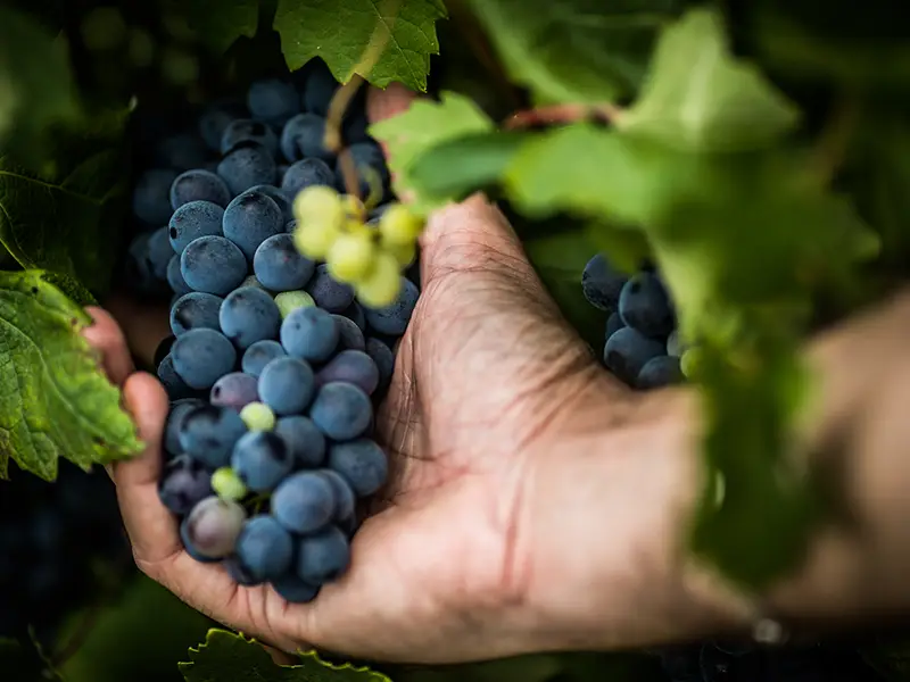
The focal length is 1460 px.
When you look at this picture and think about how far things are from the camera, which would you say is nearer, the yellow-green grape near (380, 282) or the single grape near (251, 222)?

the yellow-green grape

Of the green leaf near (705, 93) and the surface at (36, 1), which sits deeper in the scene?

the surface at (36, 1)

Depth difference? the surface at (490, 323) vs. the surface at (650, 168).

approximately 0.085 m

